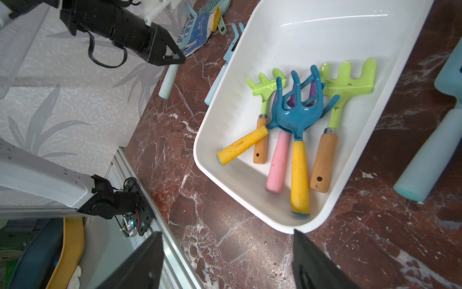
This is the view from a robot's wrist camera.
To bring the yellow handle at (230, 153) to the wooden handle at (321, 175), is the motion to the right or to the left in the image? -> right
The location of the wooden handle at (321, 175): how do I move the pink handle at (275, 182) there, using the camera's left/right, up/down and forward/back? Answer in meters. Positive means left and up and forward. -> (-0.055, +0.016, -0.034)
